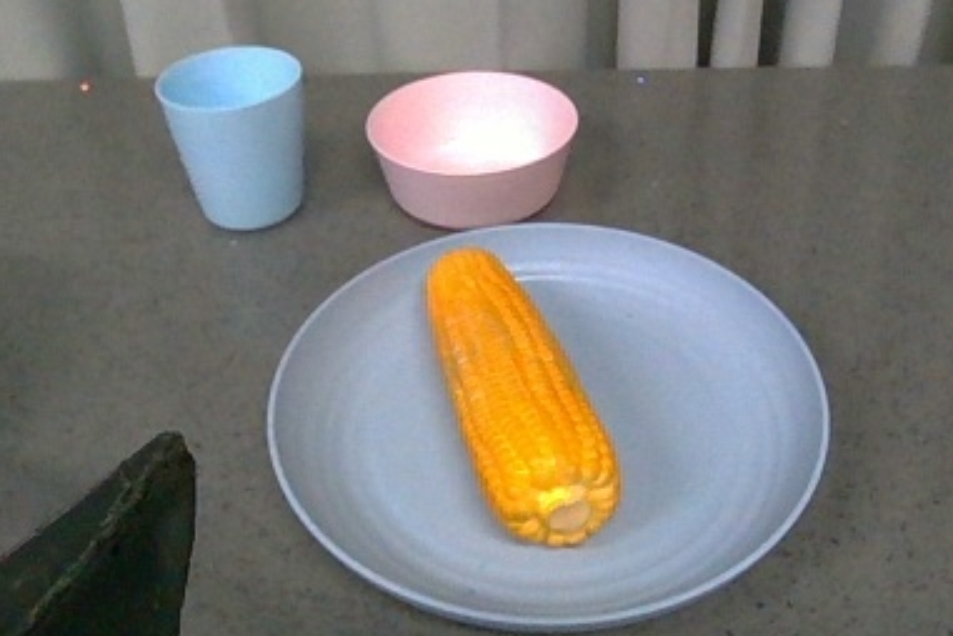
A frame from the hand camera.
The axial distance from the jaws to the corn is 19.0 cm.
